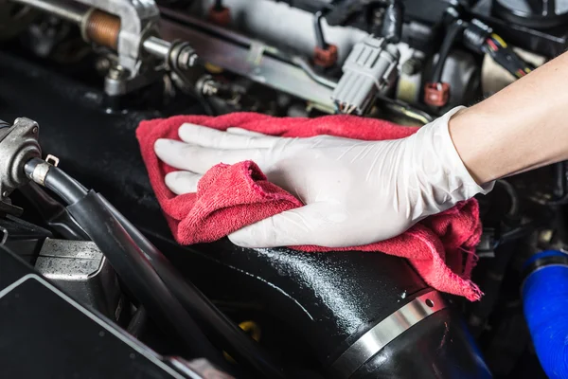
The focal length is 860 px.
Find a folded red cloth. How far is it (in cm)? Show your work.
Pixel: (264, 198)
Opposite edges: (142, 153), (477, 241)
Size in pixels = sqrt((477 - 142)^2 + (241 - 153)^2) = 346 px
True size ≈ 21.7 cm
Depth = focal length * true size / size in pixels = 860 * 21.7 / 346 = 53.9 cm
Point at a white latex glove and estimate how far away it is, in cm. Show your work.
Pixel: (330, 182)
Opposite edges: (166, 176), (489, 188)
Size in pixels = sqrt((489 - 166)^2 + (188 - 176)^2) = 323 px
True size ≈ 20.2 cm
Depth = focal length * true size / size in pixels = 860 * 20.2 / 323 = 53.8 cm
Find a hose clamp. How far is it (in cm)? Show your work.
Pixel: (386, 333)
Opposite edges: (332, 371), (440, 294)
Size in pixels = sqrt((440 - 332)^2 + (371 - 294)^2) = 133 px
True size ≈ 7.8 cm
Depth = focal length * true size / size in pixels = 860 * 7.8 / 133 = 50.4 cm
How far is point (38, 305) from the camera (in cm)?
42.2
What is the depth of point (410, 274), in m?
0.537
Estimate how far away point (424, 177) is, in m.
0.533
